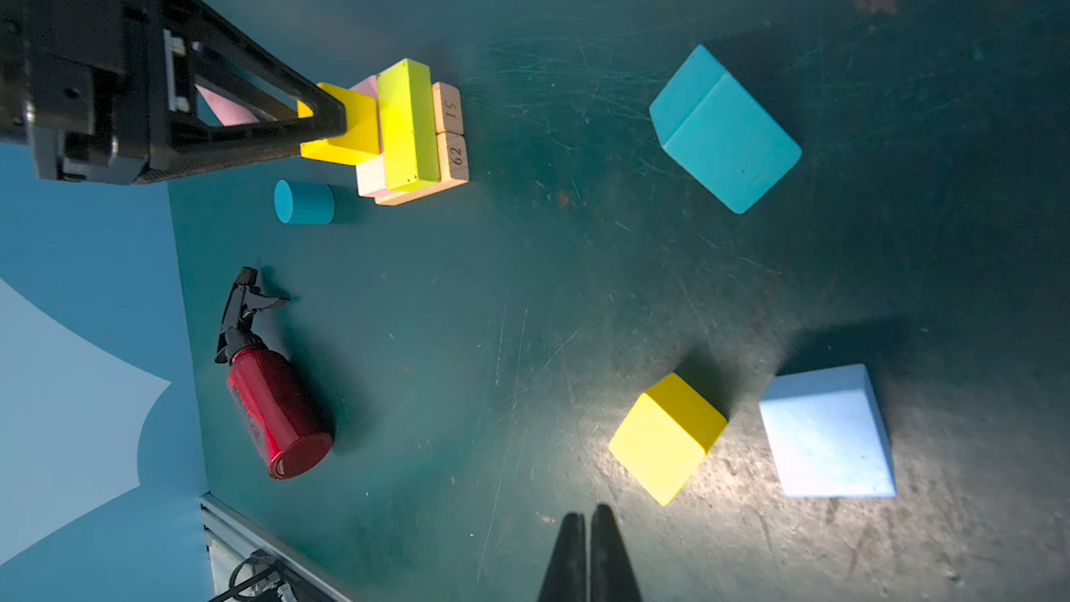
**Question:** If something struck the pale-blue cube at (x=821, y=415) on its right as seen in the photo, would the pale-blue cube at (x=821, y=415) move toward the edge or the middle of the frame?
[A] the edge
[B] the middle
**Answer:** B

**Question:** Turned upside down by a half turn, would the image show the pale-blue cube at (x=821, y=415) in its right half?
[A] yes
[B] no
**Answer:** B

